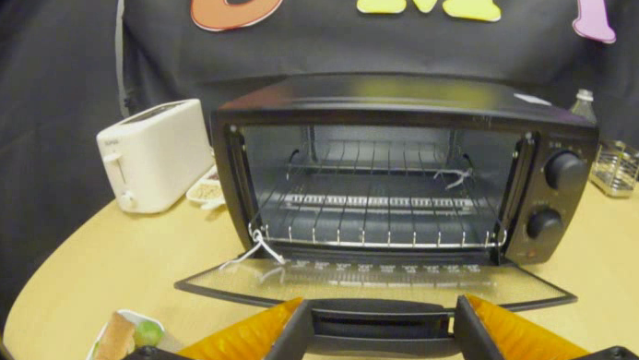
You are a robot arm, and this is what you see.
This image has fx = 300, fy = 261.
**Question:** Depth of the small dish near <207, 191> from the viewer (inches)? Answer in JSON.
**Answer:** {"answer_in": 19.0}

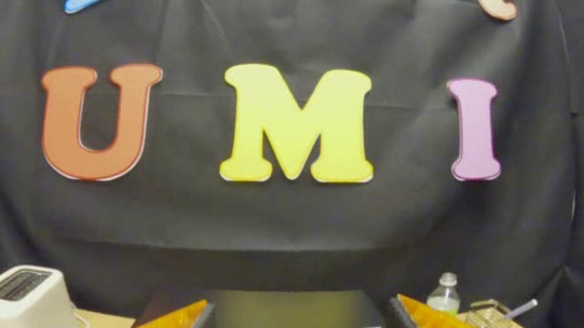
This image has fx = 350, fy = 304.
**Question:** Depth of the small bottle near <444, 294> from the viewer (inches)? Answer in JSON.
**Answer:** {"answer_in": 19.7}

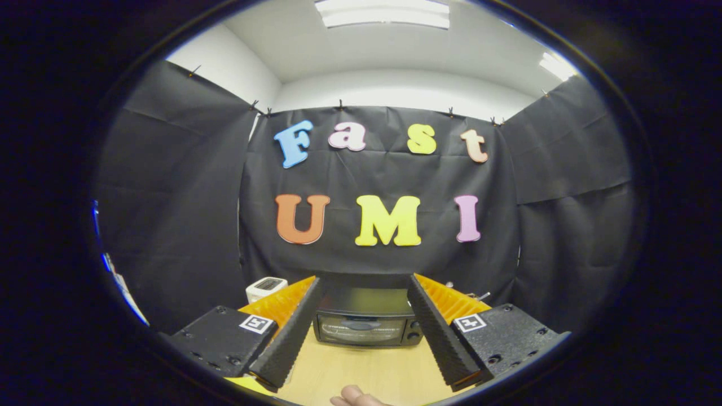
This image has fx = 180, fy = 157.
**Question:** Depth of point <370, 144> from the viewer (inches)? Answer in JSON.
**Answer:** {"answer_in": 42.2}

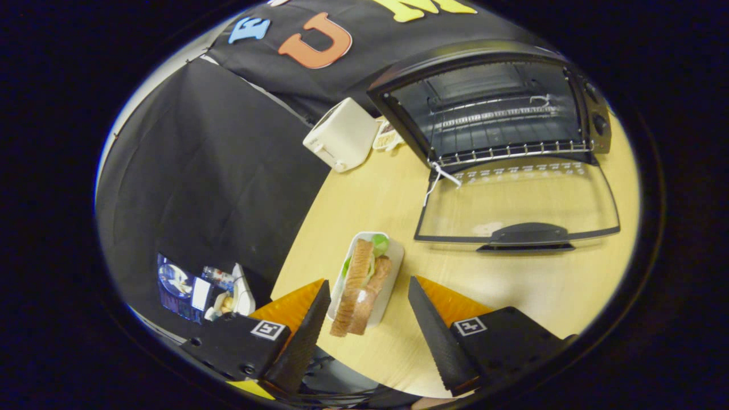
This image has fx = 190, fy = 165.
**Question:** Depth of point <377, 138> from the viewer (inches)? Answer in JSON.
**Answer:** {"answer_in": 20.1}

